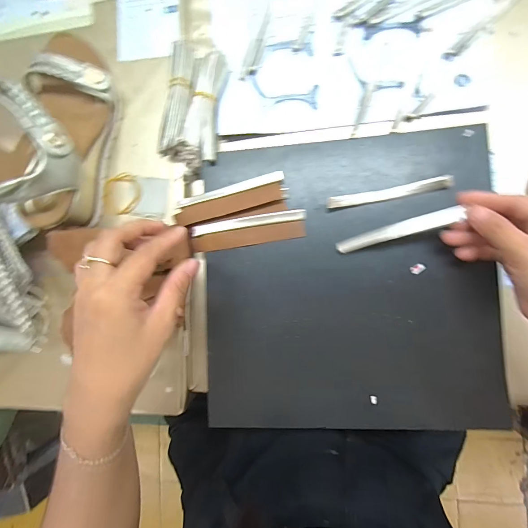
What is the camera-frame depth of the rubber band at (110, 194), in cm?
37.5
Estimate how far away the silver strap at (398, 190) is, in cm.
31.6
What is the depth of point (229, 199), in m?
0.332
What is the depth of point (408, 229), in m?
0.294
